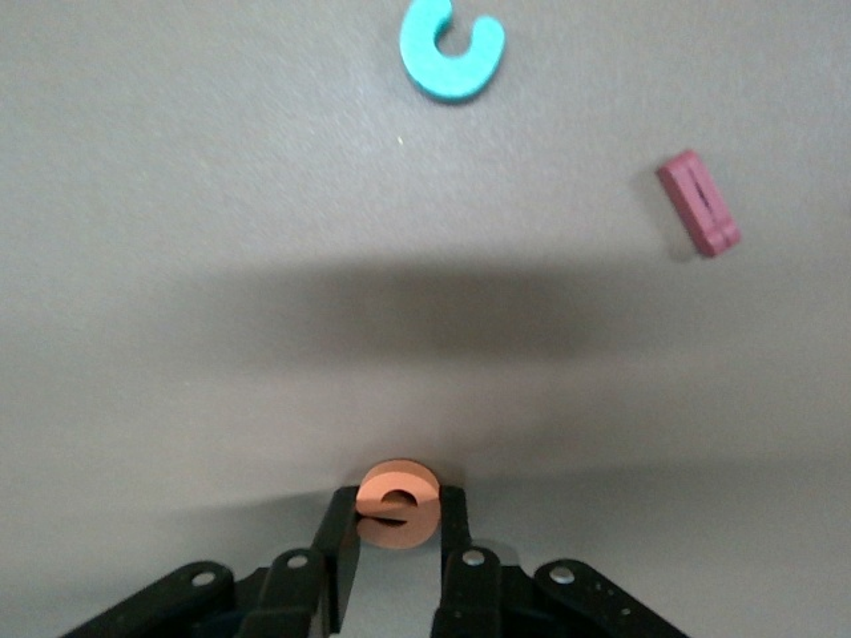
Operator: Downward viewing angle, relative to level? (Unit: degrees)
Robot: 79
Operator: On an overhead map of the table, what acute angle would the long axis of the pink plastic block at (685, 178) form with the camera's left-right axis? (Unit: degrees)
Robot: 56
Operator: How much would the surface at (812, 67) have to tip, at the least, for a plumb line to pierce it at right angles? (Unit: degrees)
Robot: 0
